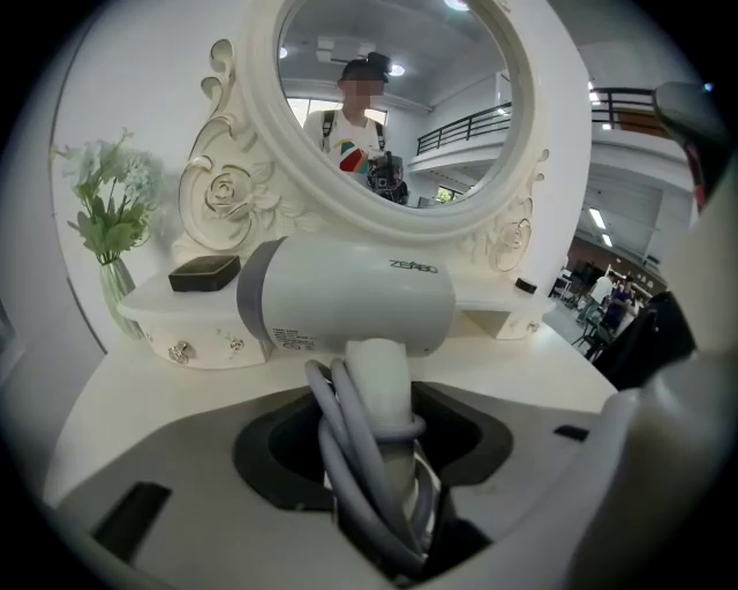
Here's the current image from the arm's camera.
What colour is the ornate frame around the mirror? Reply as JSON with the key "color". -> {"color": "cream"}
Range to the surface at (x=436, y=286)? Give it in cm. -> 8.5 cm
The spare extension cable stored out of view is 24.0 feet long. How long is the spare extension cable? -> The spare extension cable is 24.0 feet long.
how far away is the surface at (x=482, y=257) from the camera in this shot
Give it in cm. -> 32.3 cm
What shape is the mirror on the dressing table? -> The mirror is rounded, like an oval or circle.
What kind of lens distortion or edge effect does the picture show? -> Fisheye distortion with dark corners
